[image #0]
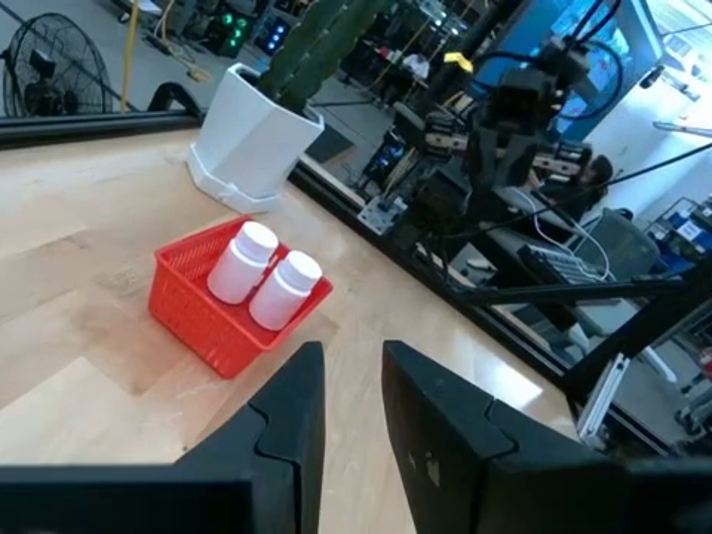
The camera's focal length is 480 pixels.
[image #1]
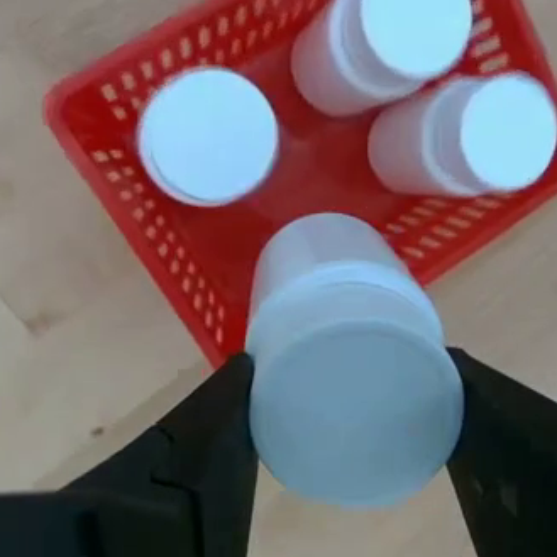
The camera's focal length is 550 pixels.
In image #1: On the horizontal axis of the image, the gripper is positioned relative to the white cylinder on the left.
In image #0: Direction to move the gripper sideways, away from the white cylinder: right.
